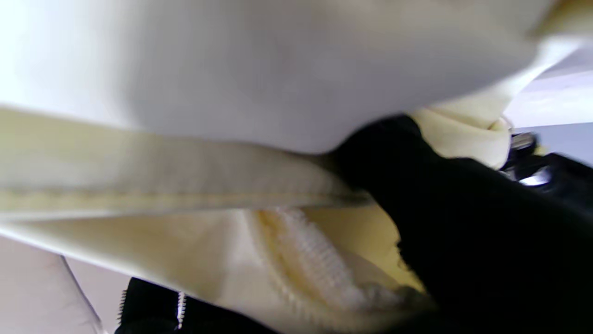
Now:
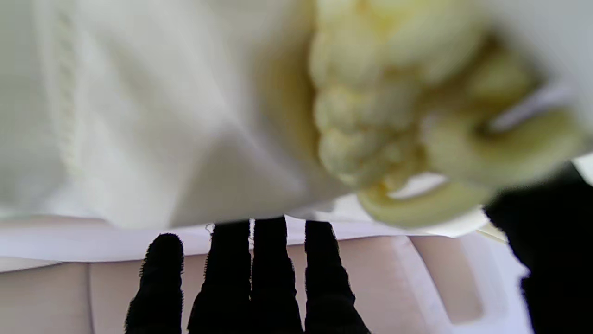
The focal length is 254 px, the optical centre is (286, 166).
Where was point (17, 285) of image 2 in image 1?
out of view
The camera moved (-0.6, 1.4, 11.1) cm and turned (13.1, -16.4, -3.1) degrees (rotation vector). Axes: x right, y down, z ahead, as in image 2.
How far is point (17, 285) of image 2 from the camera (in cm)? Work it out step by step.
In image 1: out of view, so can't triangulate
Estimated depth: about 26.8 cm
